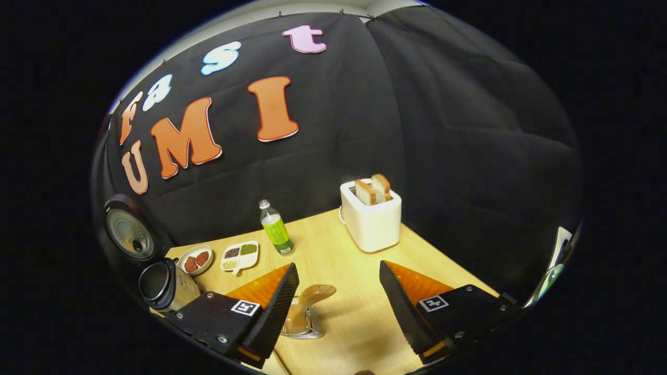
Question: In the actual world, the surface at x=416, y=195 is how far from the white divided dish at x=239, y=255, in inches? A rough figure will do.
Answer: 32

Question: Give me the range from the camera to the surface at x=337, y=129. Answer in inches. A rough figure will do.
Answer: 25

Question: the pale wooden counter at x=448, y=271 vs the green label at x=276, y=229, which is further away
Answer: green label

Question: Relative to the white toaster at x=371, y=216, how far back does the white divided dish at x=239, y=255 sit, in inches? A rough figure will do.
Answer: 5

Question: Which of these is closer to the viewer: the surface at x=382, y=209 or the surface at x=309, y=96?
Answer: surface at x=382, y=209

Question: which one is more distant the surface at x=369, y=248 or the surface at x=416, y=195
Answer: surface at x=416, y=195

